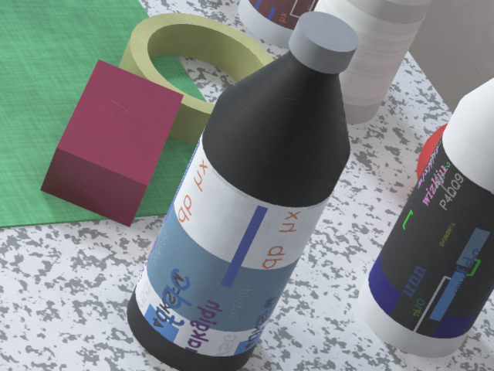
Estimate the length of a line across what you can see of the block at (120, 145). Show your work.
Actual size: about 5.2 cm
Endpoints: (68, 124), (157, 161)
Size in pixels = sqrt((157 - 68)^2 + (161 - 124)^2) = 96 px
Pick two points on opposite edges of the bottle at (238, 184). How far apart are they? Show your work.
Actual size: about 6.8 cm
Endpoints: (190, 161), (317, 223)
Size in pixels = sqrt((317 - 190)^2 + (223 - 161)^2) = 141 px
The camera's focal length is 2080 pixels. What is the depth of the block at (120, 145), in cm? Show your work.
Distance = focal length * actual size / size in pixels = 2080 * 5.2 / 96 = 112.7 cm
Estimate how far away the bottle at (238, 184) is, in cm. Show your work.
Distance = focal length * actual size / size in pixels = 2080 * 6.8 / 141 = 100.3 cm
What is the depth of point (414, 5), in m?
1.220
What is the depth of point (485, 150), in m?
1.045
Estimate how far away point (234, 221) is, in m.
0.990
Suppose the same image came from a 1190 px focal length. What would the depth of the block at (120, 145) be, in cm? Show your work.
Distance = focal length * actual size / size in pixels = 1190 * 5.2 / 96 = 64.5 cm
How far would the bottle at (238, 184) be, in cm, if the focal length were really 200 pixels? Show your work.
Distance = focal length * actual size / size in pixels = 200 * 6.8 / 141 = 9.6 cm
